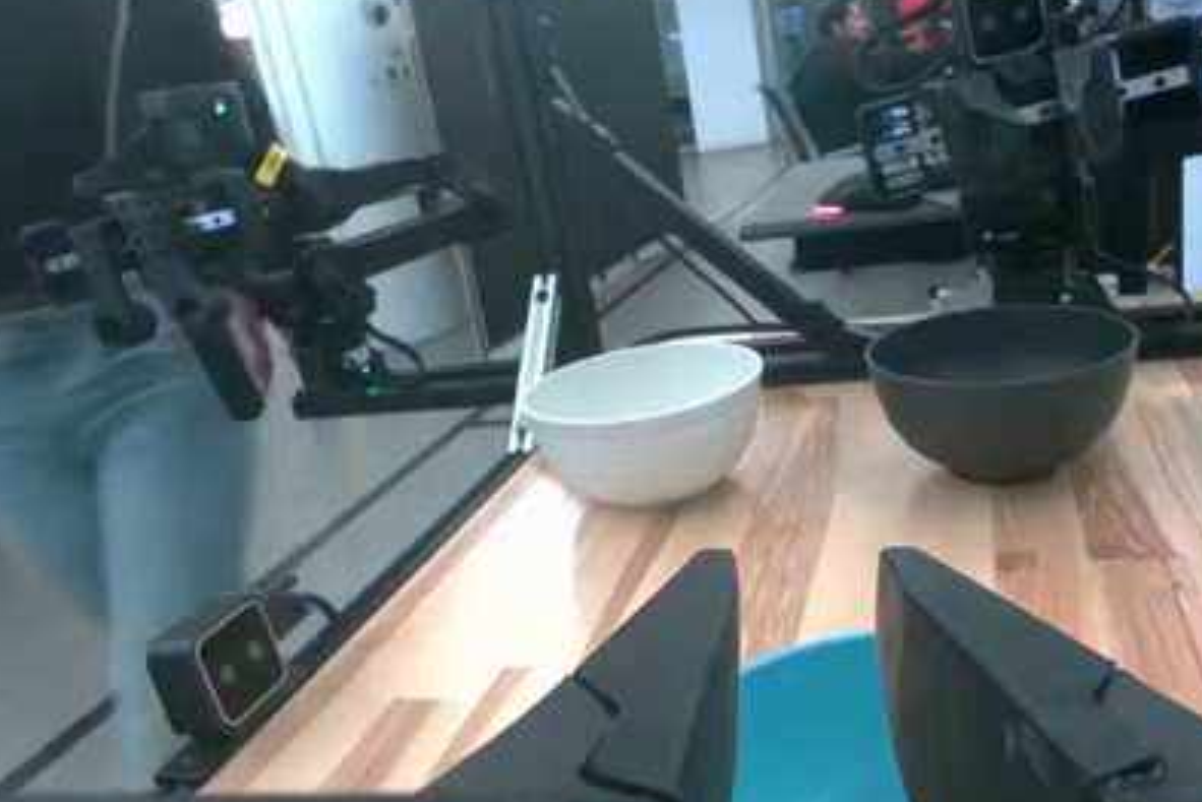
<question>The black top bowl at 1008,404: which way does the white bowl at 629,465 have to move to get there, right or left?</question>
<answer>Right</answer>
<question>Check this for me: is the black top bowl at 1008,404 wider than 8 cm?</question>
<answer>Yes</answer>
